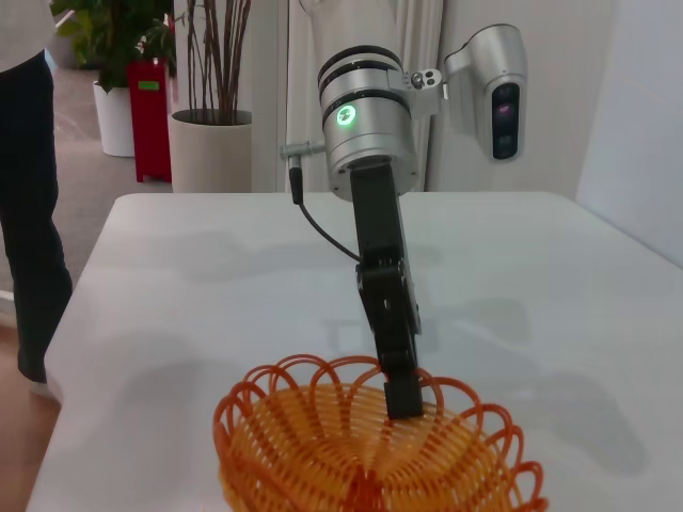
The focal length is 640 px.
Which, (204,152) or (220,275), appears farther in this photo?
(204,152)

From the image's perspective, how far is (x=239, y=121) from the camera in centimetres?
234.6

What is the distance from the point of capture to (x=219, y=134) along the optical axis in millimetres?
2232

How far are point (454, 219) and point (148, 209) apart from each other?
1.212 ft

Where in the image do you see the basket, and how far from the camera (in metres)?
(321, 449), 0.338 metres

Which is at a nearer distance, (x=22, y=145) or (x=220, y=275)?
(x=220, y=275)

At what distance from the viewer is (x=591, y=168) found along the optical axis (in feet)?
2.804

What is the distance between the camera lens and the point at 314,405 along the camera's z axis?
1.149 feet

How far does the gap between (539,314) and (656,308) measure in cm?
11.5

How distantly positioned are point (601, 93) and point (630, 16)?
9.8 cm

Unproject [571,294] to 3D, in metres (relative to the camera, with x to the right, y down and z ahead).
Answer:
(0.209, 0.035, 0.608)

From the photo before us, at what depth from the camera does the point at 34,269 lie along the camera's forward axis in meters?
1.444

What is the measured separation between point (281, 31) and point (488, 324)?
4.929ft

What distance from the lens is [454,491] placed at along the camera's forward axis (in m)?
0.315

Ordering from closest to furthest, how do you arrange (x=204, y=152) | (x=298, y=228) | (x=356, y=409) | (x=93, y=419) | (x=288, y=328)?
(x=356, y=409)
(x=93, y=419)
(x=288, y=328)
(x=298, y=228)
(x=204, y=152)

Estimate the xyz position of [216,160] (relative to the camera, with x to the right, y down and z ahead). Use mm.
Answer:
(-465, -341, 2277)

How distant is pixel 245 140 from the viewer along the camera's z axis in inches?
88.53

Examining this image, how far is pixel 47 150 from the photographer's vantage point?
1374mm
